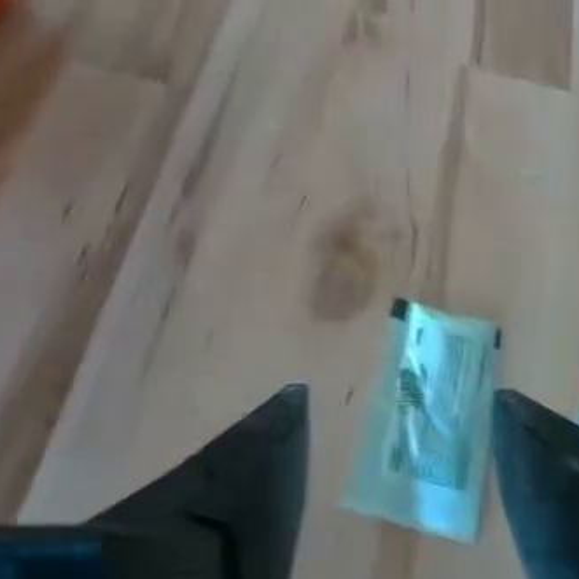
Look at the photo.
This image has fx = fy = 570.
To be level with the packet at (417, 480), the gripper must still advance 3.0 cm.
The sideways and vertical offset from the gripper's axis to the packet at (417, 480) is 0.6 cm to the right and 3.6 cm down.
